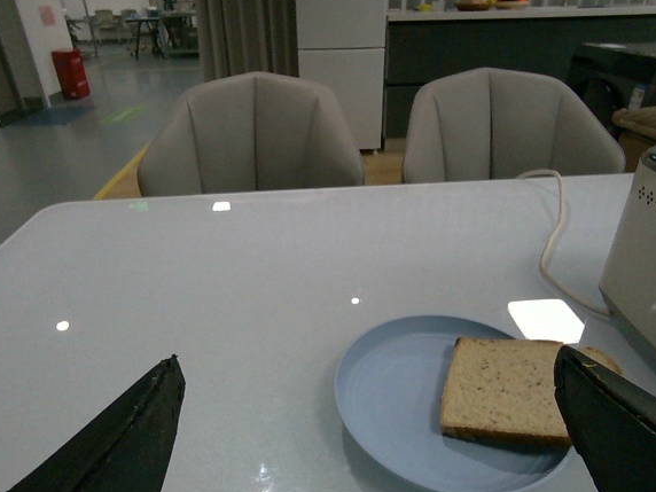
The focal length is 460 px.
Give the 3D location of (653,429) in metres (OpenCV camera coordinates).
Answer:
(0.054, 0.030, 0.076)

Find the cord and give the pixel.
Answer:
(551, 243)

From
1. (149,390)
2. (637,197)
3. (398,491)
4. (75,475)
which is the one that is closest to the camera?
(75,475)

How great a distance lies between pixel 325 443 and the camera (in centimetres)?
37.7

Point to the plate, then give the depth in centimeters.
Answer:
[393, 403], 41.1 centimeters

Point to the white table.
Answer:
(234,272)

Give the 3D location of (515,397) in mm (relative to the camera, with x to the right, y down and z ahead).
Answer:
(153, 124, 375)

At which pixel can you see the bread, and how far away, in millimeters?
(504, 391), 382 millimeters

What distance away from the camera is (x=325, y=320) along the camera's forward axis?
520 mm

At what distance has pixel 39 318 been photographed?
538 millimetres

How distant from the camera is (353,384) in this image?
0.432 metres

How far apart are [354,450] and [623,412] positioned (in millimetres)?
323

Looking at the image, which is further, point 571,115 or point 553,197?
point 571,115

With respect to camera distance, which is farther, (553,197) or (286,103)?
(286,103)

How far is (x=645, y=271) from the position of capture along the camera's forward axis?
1.469 feet

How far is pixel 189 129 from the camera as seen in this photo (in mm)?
1020

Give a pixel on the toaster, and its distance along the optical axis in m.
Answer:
(647, 249), 0.444 m

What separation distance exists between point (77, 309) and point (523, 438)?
19.97 inches

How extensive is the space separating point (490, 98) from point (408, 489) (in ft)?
3.020

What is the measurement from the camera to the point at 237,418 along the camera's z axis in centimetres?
40.3

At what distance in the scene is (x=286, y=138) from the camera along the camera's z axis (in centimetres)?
103.1

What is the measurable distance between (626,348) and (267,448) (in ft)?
1.228
